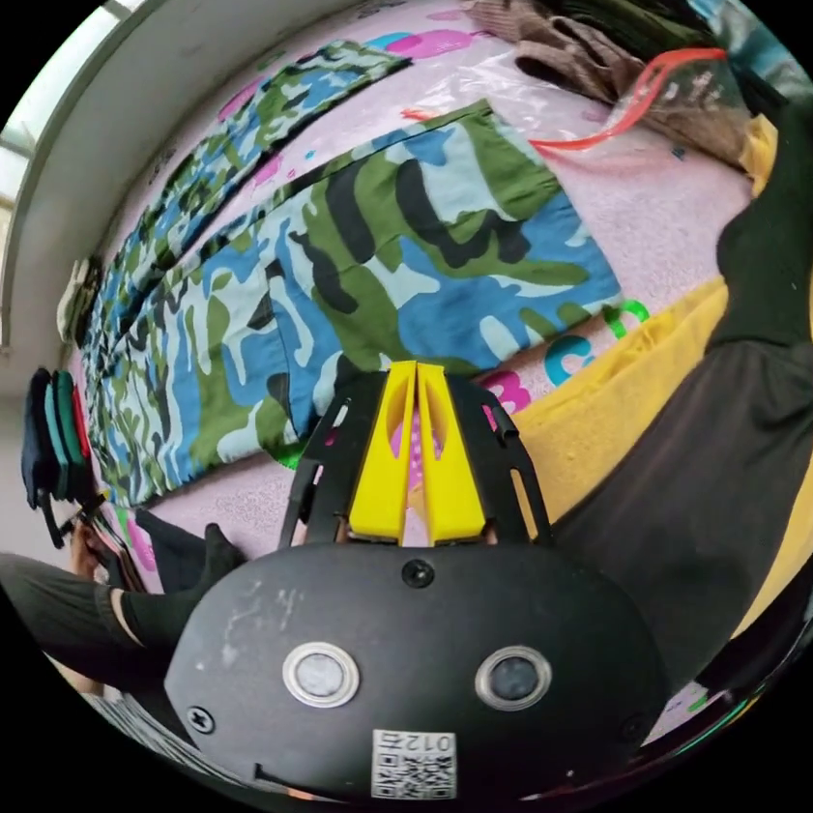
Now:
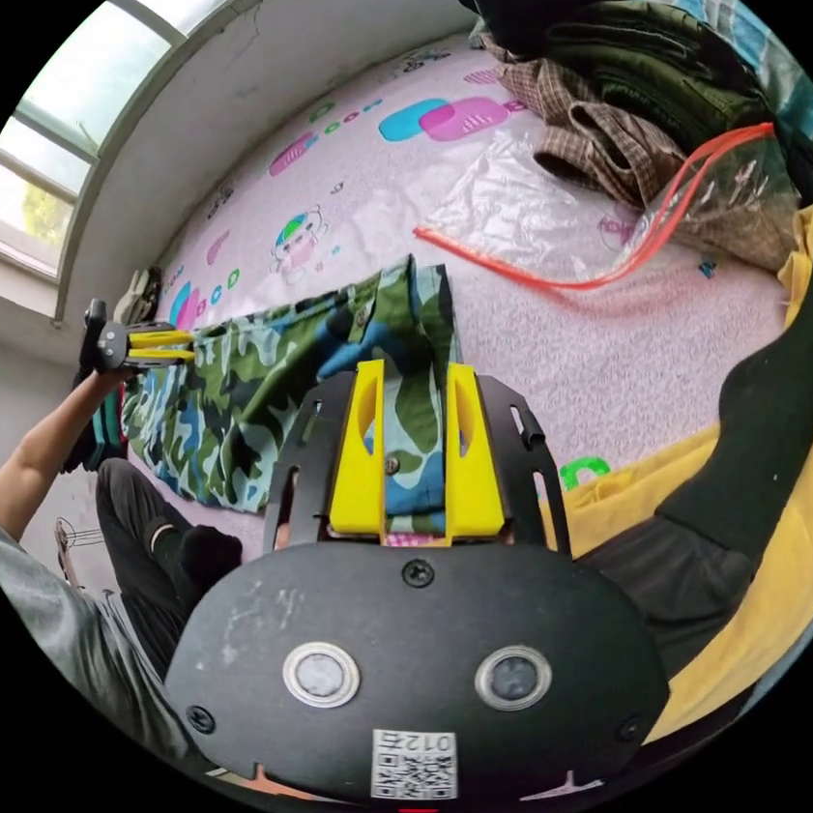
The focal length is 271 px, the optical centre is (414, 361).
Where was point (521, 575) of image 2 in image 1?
on the gripper
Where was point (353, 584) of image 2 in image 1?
on the gripper
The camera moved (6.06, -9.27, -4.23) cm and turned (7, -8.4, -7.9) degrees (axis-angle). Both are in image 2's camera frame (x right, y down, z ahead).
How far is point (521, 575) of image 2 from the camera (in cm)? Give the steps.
Match in image 1: it moves with the camera, so can't triangulate
Depth by eye ≈ 4.1 cm
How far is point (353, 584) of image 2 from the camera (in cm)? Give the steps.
Match in image 1: it moves with the camera, so can't triangulate
Depth by eye ≈ 4.0 cm
